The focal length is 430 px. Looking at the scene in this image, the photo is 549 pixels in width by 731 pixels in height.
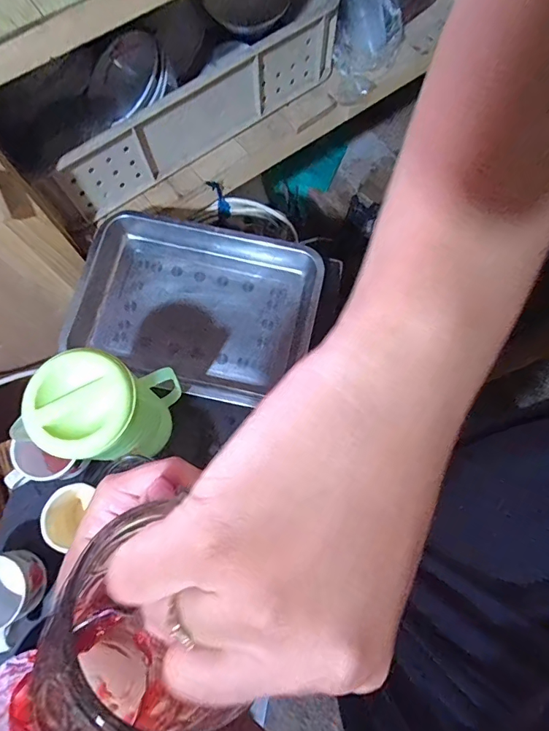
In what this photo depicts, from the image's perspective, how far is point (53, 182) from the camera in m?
0.650

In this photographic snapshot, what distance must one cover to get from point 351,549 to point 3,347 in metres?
0.864

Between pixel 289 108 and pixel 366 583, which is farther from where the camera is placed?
pixel 289 108

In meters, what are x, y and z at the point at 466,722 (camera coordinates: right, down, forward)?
(0.082, 0.153, 0.183)

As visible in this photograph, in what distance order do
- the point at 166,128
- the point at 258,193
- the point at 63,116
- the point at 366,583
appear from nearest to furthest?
the point at 366,583 → the point at 166,128 → the point at 63,116 → the point at 258,193

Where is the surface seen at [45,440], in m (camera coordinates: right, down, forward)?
(-0.221, 0.072, 0.414)

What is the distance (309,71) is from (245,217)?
0.952 ft

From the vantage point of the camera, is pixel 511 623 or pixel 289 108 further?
pixel 289 108

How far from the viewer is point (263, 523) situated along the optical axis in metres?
0.100

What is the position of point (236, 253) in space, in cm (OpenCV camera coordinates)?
(-6.1, -17.9, 68.5)

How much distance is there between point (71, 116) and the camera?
80.5cm

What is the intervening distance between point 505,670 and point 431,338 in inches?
6.61

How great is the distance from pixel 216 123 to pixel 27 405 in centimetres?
59.7

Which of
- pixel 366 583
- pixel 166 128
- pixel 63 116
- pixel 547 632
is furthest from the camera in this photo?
pixel 63 116

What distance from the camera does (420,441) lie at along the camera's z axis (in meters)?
0.108

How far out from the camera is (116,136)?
0.653 m

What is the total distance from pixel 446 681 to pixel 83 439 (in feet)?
1.159

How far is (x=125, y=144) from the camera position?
2.235ft

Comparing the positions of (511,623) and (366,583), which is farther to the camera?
(511,623)

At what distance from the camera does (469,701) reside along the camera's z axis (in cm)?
18.6

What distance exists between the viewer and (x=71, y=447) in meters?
0.416

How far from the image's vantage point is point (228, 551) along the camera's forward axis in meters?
0.100

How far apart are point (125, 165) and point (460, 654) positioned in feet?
2.555
